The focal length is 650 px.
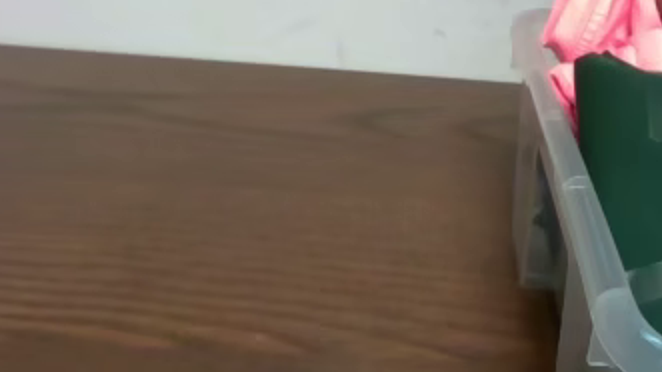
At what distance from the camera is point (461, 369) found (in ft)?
1.039

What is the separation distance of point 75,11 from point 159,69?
0.093 meters

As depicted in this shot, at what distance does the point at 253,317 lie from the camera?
0.351m

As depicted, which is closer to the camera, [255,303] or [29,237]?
[255,303]

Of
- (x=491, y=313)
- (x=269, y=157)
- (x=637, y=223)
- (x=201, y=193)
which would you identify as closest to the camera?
(x=637, y=223)

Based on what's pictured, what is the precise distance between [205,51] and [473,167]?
0.292 meters

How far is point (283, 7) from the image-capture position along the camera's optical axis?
1.965ft

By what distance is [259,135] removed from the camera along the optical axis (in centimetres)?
51.6

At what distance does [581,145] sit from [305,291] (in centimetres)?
18.3

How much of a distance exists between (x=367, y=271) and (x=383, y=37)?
0.291m

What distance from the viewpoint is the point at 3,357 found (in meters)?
0.334

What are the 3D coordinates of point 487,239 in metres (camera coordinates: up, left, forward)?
(-0.034, -0.099, 0.403)

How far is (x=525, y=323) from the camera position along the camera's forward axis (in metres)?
0.341

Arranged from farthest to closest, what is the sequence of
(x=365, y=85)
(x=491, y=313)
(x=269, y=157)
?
1. (x=365, y=85)
2. (x=269, y=157)
3. (x=491, y=313)

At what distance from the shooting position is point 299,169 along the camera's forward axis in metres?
0.474

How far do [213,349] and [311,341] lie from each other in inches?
1.85

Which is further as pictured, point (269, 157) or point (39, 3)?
point (39, 3)

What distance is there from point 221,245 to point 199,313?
0.184 ft

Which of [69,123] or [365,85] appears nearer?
[69,123]

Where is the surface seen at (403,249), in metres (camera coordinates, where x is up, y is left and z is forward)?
(-0.039, -0.045, 0.397)

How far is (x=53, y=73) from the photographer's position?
606 mm

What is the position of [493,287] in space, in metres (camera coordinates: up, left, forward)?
(-0.058, -0.093, 0.365)

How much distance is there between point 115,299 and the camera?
36.6 centimetres
